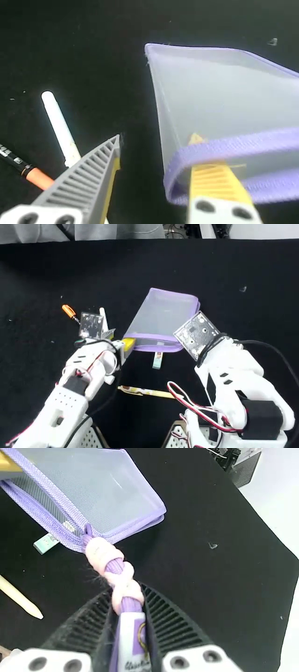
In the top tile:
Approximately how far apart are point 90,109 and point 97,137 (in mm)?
33

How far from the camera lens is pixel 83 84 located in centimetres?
24.5

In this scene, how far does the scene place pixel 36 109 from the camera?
215mm

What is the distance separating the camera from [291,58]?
352 mm

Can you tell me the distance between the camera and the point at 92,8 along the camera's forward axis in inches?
12.55

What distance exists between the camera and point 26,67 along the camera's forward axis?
0.239 m

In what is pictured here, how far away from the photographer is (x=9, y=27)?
10.43 inches

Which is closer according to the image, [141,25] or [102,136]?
[102,136]

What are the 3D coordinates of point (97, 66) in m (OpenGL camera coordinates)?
(-0.059, 0.052, -0.263)

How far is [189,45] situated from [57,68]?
187 millimetres

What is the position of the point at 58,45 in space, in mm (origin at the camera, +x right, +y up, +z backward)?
(-108, 80, -269)

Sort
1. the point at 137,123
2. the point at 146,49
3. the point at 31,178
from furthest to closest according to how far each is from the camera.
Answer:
the point at 146,49, the point at 137,123, the point at 31,178

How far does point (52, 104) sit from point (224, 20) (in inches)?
12.27

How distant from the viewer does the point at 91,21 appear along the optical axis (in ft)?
0.998

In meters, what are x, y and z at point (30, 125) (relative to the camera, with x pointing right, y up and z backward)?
(-0.109, -0.016, -0.205)

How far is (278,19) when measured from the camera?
0.409 meters

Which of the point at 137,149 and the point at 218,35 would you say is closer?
the point at 137,149

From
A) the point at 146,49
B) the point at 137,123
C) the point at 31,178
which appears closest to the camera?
the point at 31,178

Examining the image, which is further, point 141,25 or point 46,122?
point 141,25

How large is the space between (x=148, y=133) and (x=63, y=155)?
8.6 centimetres

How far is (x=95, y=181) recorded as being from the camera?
0.313ft

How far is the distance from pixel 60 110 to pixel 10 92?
0.054 metres
